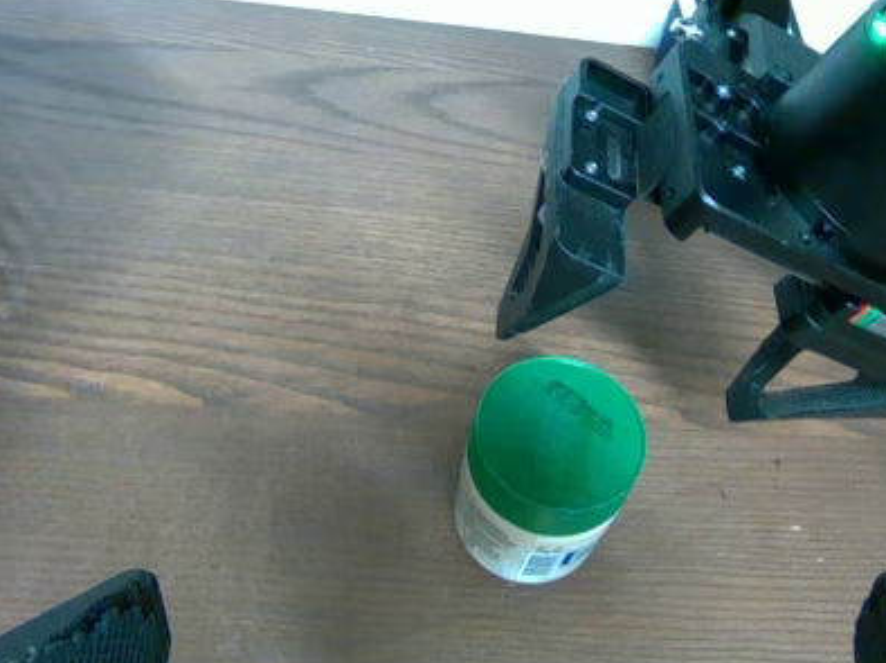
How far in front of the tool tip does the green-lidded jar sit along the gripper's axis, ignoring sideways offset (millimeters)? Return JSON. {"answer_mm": 152}
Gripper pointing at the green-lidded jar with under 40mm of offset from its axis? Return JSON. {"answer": false}
